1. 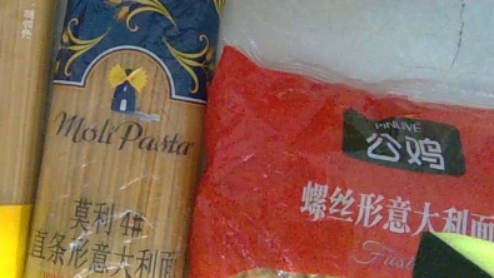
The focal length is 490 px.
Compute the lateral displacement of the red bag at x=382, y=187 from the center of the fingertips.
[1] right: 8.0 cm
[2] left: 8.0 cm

1

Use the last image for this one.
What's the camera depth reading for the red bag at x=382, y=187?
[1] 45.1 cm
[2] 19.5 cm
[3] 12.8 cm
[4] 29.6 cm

2

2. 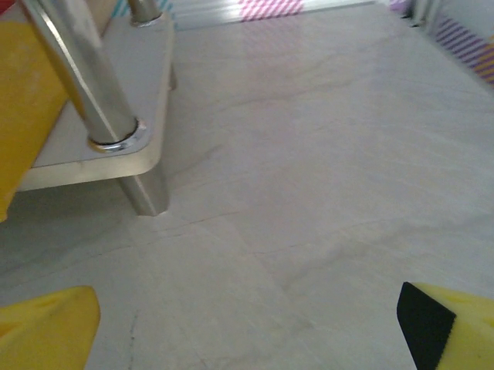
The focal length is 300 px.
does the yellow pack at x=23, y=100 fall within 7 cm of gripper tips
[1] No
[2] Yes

1

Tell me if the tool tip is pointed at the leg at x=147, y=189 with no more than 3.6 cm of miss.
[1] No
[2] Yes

1

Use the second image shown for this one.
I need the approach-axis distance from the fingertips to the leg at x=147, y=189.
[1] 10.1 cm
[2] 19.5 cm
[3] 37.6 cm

1

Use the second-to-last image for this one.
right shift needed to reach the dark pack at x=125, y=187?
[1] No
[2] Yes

1

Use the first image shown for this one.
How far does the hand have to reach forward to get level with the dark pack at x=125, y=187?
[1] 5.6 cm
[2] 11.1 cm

2

